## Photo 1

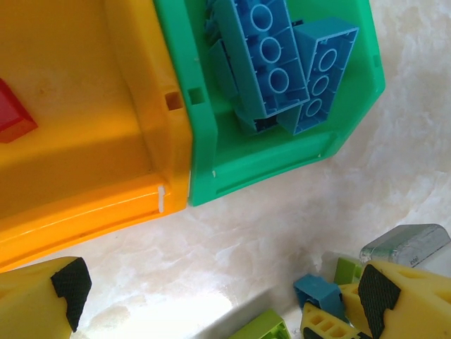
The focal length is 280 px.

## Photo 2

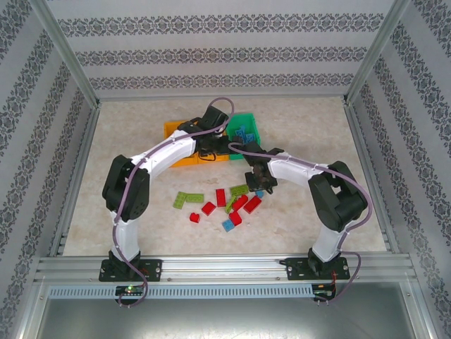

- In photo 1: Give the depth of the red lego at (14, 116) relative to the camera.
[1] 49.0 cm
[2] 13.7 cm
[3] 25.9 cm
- [2] 13.7 cm
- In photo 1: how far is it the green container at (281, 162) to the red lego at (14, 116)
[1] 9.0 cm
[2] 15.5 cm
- [2] 15.5 cm
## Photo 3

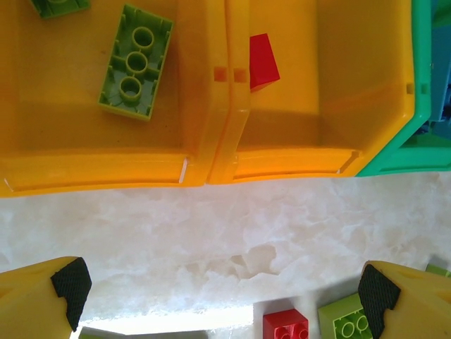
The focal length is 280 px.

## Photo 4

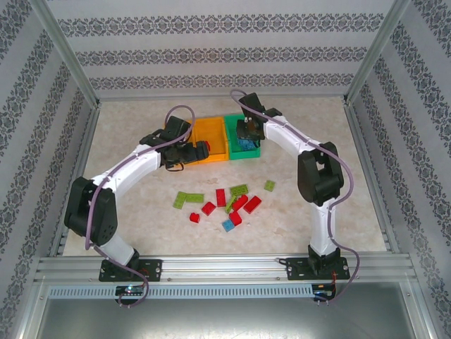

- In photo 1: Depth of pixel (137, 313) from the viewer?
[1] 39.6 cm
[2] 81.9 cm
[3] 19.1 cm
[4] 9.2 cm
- [3] 19.1 cm
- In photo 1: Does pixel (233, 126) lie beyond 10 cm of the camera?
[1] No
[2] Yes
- [2] Yes
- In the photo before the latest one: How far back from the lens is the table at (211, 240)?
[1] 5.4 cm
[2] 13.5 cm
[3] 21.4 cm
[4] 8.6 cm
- [3] 21.4 cm
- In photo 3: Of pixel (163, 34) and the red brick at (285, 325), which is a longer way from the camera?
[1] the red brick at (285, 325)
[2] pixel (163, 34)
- [1] the red brick at (285, 325)
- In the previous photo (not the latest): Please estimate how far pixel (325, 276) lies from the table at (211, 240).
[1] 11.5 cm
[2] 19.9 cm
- [1] 11.5 cm
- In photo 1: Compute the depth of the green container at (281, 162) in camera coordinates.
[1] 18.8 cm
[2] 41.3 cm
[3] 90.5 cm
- [1] 18.8 cm
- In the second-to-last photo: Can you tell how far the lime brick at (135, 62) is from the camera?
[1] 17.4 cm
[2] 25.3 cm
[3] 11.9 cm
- [1] 17.4 cm
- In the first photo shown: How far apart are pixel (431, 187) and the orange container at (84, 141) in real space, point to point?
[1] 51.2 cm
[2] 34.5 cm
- [2] 34.5 cm
